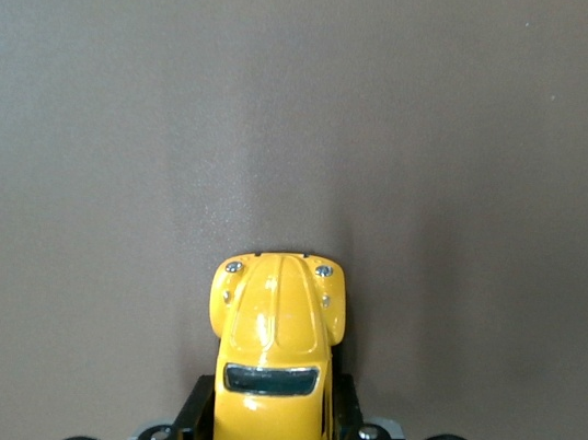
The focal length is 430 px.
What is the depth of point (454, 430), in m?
0.154
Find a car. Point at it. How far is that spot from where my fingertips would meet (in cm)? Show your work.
Where the fingertips would meet: pixel (274, 397), depth ≈ 16.4 cm
Car: pixel (277, 302), depth ≈ 12.8 cm
Forward = object depth − fingertip depth = 12.8 − 16.4 = -3.6 cm
Right of the fingertips ≈ 0.3 cm
Down from the fingertips ≈ -4.2 cm
Straight-line distance = √(forward² + right² + down²) = √((-3.6)² + 0.3² + (-4.2)²) = 5.5 cm
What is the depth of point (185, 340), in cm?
16.1
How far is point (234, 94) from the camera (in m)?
0.157
